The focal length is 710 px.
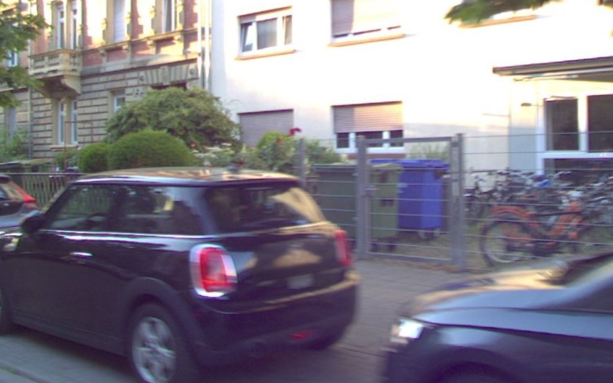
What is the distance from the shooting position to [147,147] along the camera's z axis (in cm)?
1360

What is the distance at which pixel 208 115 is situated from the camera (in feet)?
61.0

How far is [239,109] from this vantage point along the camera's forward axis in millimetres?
21393

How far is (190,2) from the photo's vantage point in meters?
22.8

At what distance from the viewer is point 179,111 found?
19.0 meters

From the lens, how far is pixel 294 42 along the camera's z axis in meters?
19.8

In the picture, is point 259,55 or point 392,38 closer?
point 392,38

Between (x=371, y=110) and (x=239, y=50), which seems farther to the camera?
(x=239, y=50)

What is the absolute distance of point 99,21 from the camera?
1036 inches

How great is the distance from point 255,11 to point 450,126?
24.5 ft

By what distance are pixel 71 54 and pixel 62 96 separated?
2089 millimetres

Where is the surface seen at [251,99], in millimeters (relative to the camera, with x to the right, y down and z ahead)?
(-1650, -2701, 21052)

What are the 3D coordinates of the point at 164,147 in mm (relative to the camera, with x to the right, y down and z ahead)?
(-2748, -836, 13689)

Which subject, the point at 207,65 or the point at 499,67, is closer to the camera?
the point at 499,67

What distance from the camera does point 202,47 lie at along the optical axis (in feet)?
73.3

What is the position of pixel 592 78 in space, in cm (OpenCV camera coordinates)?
(587, -227, 1445)

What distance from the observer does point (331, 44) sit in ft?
62.5

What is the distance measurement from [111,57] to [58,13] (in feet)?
15.3

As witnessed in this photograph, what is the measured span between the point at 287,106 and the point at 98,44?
10119mm

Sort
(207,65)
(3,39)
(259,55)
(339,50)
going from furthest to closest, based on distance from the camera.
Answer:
(207,65) > (259,55) > (339,50) > (3,39)

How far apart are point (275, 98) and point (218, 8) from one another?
12.4ft

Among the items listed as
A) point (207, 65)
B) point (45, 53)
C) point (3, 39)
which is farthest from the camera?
point (45, 53)

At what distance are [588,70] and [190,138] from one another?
973 cm
